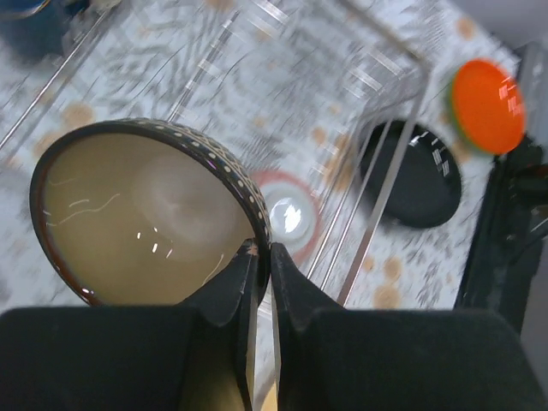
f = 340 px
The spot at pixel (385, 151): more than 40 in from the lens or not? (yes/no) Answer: no
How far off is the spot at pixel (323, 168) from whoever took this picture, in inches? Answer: 16.7 in
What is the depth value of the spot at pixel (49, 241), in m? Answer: 0.157 m
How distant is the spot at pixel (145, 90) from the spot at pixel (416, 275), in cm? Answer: 40.7 cm
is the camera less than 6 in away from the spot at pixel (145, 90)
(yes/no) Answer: no
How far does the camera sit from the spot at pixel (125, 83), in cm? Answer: 35.8 cm
